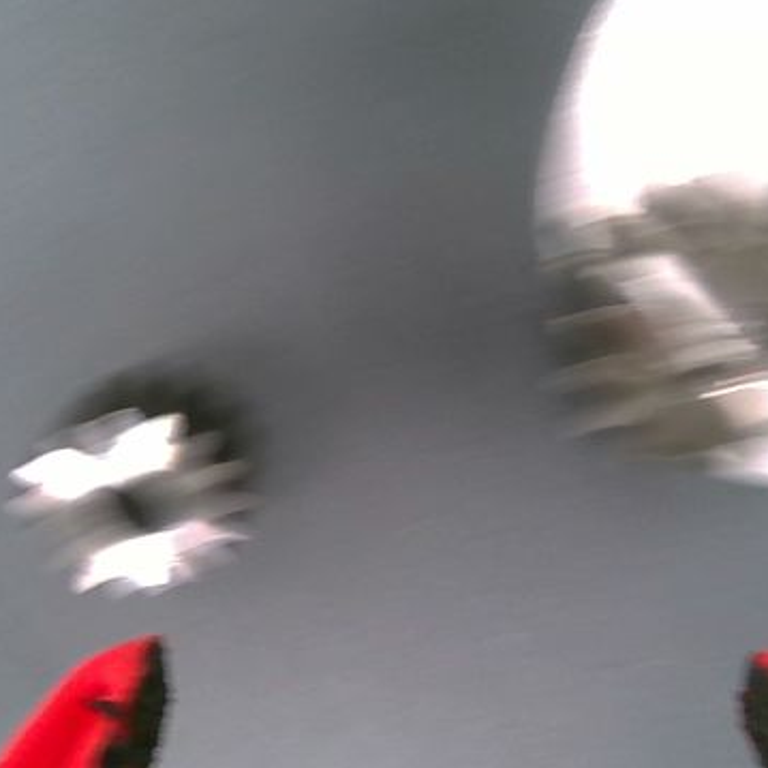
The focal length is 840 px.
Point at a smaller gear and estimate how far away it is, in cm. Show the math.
Pixel: (137, 482)
Endpoints: (63, 549), (238, 412)
Apparent size = √((238 − 63)² + (549 − 412)²) = 222 px
True size ≈ 4.7 cm
Depth = focal length × true size / apparent size = 840 × 4.7 / 222 = 17.8 cm
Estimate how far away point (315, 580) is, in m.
0.210
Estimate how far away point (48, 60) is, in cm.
14.7
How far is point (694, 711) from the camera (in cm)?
24.0
